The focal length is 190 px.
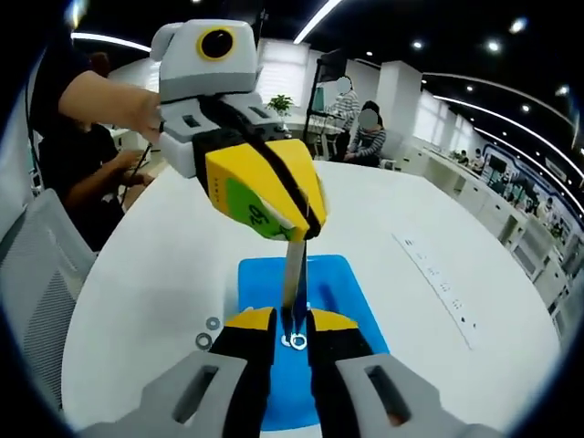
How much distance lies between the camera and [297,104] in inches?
139.31

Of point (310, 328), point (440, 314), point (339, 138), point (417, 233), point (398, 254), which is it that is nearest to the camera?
point (310, 328)

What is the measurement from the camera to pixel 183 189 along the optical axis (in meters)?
0.41

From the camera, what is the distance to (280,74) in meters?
3.11

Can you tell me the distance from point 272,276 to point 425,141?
547.0 cm

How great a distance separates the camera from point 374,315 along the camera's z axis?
20.7 cm

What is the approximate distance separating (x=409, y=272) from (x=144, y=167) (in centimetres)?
346.5

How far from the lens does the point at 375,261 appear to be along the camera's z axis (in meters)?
0.29

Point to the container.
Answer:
[338,284]

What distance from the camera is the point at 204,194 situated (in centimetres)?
39.6

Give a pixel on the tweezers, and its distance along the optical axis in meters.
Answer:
(294, 278), 0.093 meters

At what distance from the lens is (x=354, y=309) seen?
0.18m

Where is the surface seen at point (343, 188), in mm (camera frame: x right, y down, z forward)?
(139, -94, 516)

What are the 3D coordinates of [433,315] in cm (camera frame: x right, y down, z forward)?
(20.6, 13.6, 20.1)

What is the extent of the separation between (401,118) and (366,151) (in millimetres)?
2360

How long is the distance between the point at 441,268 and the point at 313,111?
169.1 cm

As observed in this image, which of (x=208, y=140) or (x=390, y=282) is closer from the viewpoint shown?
(x=208, y=140)

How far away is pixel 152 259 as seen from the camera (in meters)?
0.23

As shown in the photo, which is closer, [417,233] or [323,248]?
[323,248]
